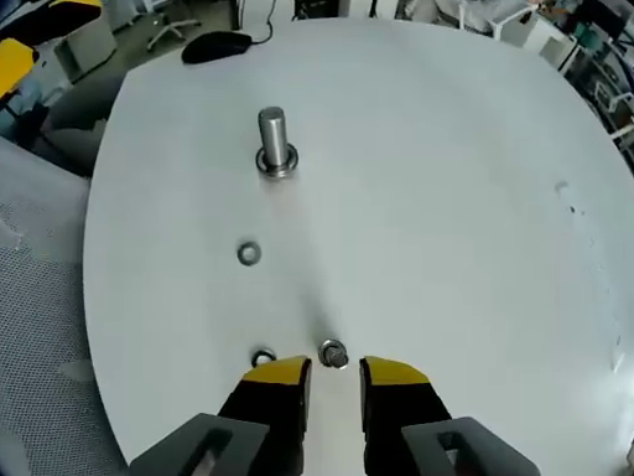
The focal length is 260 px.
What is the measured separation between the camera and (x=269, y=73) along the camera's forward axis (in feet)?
0.95

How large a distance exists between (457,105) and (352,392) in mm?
353

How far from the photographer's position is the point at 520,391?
0.16 meters

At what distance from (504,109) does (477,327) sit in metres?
0.34

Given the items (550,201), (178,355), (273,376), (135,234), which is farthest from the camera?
(550,201)

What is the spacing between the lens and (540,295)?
19.2 centimetres

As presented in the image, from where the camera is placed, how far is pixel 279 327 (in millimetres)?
182

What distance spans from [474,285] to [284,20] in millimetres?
526

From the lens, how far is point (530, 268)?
20.2 centimetres

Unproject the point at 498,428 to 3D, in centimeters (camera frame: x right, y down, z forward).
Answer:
(16.1, 17.2, 14.5)

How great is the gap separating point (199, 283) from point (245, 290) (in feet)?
0.13

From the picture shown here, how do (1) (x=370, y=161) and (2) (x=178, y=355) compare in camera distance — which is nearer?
(2) (x=178, y=355)

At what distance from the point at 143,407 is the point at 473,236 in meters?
0.33

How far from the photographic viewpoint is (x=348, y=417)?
158mm

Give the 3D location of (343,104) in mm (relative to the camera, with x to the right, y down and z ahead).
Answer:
(29, -150, 268)

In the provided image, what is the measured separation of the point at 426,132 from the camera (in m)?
0.26

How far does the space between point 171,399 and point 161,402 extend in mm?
11

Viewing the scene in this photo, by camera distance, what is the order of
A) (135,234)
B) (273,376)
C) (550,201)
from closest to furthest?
1. (273,376)
2. (135,234)
3. (550,201)

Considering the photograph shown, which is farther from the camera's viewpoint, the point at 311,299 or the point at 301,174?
the point at 301,174

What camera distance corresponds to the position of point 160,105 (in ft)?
0.89

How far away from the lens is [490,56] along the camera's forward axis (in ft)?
1.24

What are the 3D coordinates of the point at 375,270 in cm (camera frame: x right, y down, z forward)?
(4.6, 2.5, 19.9)

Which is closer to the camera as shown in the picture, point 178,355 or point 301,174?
point 178,355
